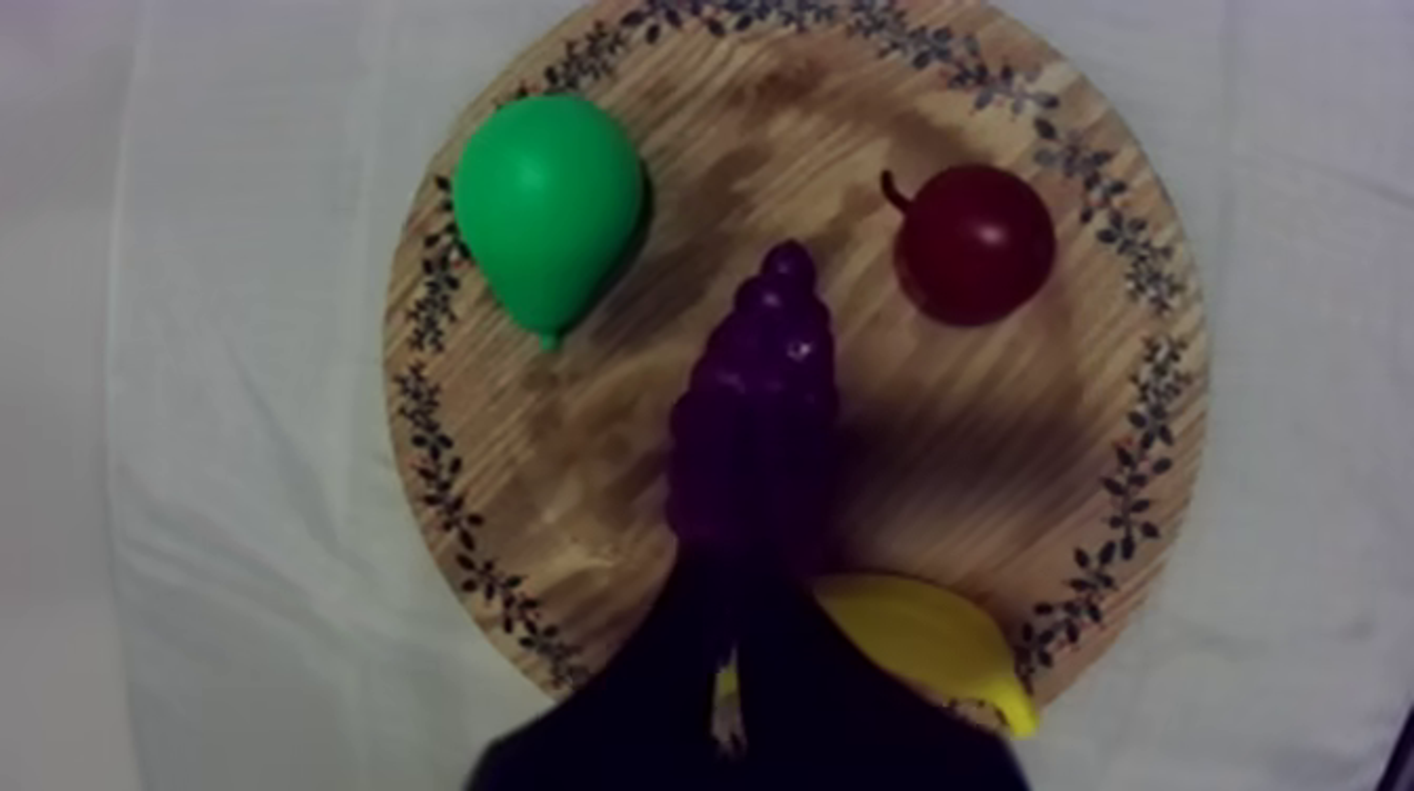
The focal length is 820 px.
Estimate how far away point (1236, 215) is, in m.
0.252
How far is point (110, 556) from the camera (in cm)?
42.5
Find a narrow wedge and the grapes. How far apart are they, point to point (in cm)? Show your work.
Narrow wedge: pixel (926, 642), depth ≈ 26.5 cm
Grapes: pixel (758, 400), depth ≈ 24.9 cm
Difference across the image ≈ 10.3 cm
Depth difference = 26.5 − 24.9 = 1.6 cm
Distance = √(difference across the image² + depth difference²) = √(10.3² + 1.6²) = 10.4 cm
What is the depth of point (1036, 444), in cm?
28.0
